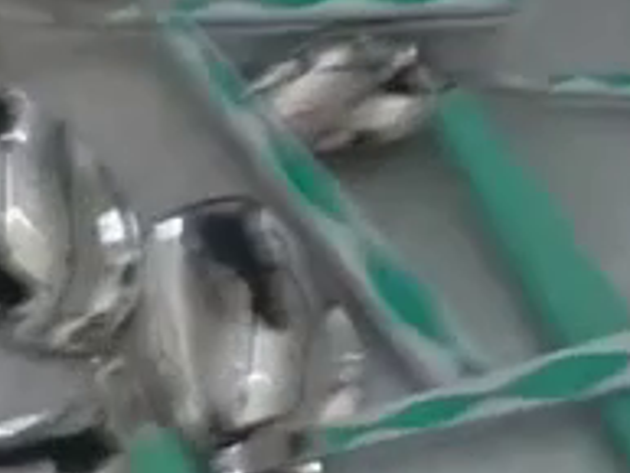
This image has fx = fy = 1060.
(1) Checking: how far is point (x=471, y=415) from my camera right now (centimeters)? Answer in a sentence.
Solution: It's 21.1 cm away.
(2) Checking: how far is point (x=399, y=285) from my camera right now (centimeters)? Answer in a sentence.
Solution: It's 22.3 cm away.
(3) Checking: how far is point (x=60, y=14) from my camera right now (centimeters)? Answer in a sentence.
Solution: It's 26.9 cm away.
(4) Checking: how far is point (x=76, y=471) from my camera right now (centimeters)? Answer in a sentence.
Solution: It's 20.3 cm away.
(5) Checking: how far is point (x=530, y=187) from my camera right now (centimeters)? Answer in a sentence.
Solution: It's 23.8 cm away.
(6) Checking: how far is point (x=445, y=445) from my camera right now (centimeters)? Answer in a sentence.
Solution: It's 21.8 cm away.
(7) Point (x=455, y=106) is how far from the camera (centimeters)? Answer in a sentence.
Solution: Point (x=455, y=106) sits about 24.9 cm away.
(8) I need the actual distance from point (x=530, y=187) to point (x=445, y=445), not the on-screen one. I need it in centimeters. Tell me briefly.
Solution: ~6.2 cm
